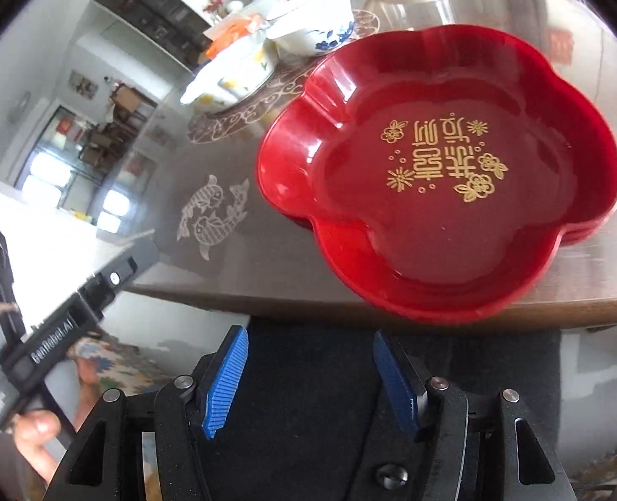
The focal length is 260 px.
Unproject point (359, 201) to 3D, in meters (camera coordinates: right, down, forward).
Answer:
(0.028, -0.027, 0.138)

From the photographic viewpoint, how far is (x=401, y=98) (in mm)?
146

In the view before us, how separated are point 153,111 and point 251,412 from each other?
191.21 inches

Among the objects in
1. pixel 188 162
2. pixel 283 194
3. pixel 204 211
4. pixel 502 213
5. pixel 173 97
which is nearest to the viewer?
pixel 502 213

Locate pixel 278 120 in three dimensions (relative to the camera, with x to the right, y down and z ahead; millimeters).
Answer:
(-18, -79, 144)

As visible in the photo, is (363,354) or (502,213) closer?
(502,213)

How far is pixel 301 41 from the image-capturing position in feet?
0.707

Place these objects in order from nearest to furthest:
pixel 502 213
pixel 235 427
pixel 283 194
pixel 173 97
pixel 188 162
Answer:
1. pixel 502 213
2. pixel 283 194
3. pixel 235 427
4. pixel 188 162
5. pixel 173 97

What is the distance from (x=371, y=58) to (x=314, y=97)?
54 mm

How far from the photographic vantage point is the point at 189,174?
0.303 metres

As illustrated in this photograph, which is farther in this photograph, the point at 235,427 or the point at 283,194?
the point at 235,427

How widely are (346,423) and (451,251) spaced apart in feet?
0.368

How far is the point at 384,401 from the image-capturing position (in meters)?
0.127

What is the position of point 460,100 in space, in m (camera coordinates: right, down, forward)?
(0.096, -0.097, 0.123)

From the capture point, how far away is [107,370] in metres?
0.559

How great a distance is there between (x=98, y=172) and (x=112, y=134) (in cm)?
95.5

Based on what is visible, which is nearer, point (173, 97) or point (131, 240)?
point (131, 240)

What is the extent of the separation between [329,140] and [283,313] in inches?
4.70

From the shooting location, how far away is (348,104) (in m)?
0.160

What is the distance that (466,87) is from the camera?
119 mm

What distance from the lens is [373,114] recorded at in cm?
15.6

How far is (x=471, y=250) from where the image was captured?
0.099 m

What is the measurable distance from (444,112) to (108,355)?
3.635ft
